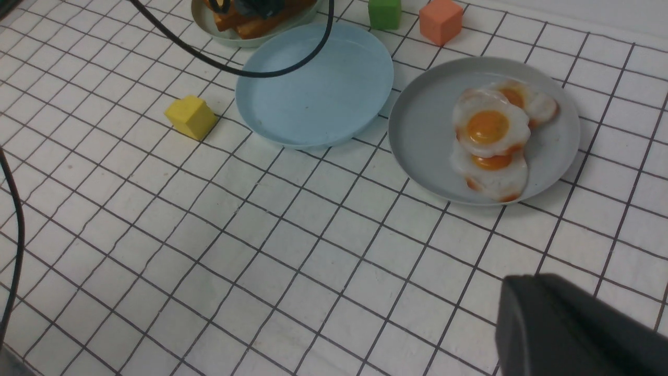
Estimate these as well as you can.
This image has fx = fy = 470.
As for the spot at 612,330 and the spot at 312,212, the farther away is the spot at 312,212.
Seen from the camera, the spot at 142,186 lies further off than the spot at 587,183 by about 85mm.
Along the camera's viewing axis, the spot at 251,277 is 463mm out.
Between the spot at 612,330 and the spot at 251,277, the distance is 404mm.
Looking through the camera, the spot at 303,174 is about 512mm away.
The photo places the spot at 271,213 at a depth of 494mm.
